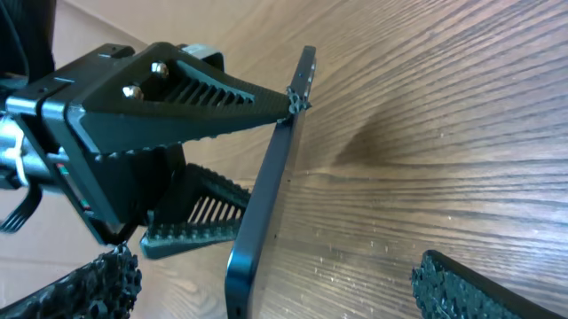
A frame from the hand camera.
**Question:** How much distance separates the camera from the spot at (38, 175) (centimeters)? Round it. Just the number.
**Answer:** 13

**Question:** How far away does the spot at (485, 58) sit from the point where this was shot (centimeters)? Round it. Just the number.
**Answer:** 19

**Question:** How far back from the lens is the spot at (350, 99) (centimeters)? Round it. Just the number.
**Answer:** 28

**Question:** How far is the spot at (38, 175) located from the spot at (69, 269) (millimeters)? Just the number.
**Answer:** 751

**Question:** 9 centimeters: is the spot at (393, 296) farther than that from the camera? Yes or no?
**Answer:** Yes.

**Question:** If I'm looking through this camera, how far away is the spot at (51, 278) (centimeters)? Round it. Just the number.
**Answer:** 68

